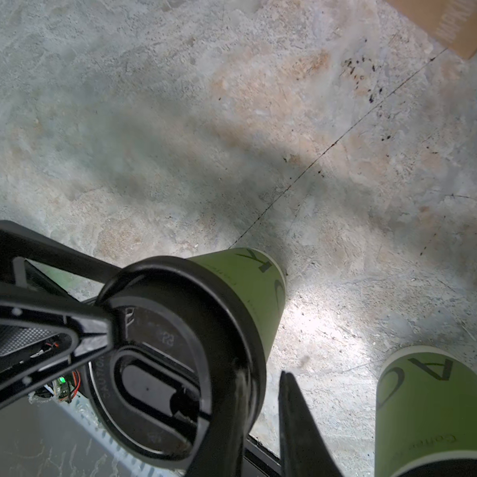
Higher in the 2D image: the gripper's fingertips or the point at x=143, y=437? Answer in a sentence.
In the 2D image, the gripper's fingertips appear higher than the point at x=143, y=437.

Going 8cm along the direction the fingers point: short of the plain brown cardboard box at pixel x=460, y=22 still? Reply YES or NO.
YES

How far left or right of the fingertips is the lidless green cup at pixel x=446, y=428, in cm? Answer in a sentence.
The off-center distance of the lidless green cup at pixel x=446, y=428 from the gripper centerline is 7.6cm to the right.

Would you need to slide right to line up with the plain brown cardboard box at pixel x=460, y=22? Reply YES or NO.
YES

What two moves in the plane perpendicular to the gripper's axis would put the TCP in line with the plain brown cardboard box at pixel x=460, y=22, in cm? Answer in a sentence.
To line the gripper up with the plain brown cardboard box at pixel x=460, y=22 in its own frame, it should move 10.4cm to the right and 11.7cm up.

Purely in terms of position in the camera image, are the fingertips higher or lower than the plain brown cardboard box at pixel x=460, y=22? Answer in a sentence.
The fingertips are lower in the camera image.

